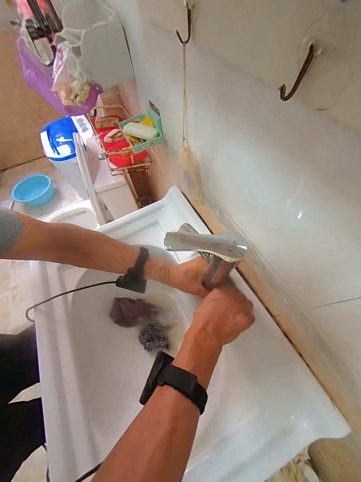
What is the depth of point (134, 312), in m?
0.528
